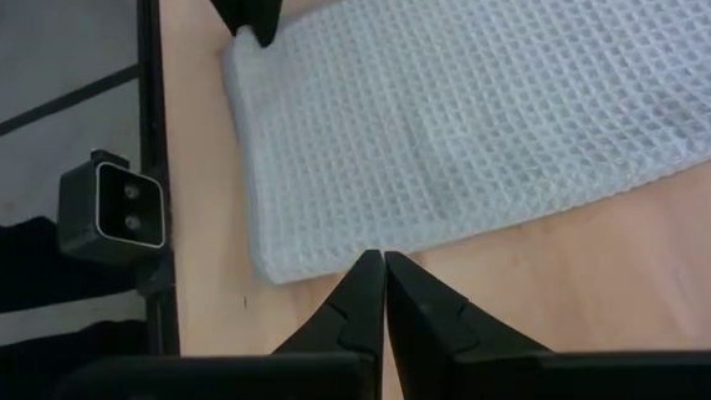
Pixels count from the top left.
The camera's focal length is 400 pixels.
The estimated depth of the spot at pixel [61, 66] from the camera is 64.1 inches.
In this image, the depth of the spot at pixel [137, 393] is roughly 1.3 inches.
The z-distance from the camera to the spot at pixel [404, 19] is 9.5 inches.
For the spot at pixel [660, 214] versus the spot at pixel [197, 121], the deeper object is the spot at pixel [197, 121].
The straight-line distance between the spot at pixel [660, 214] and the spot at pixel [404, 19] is 6.6 inches.
